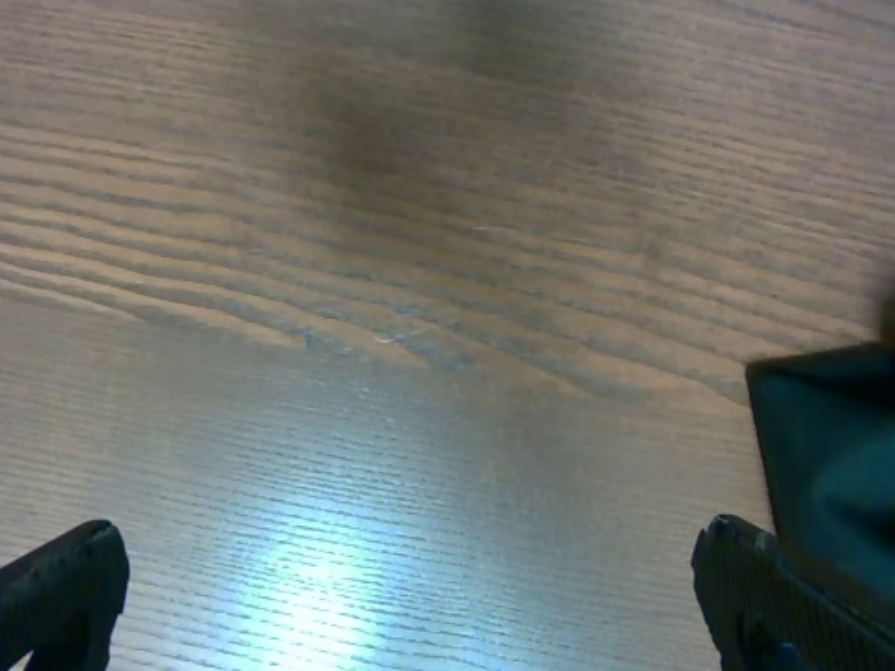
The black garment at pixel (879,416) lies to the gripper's right.
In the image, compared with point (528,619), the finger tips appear higher.
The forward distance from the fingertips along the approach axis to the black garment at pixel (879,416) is 14.4 cm.
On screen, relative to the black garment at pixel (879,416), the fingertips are lower.
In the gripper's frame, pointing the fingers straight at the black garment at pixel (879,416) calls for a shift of 19.9 cm right and 7.1 cm down.
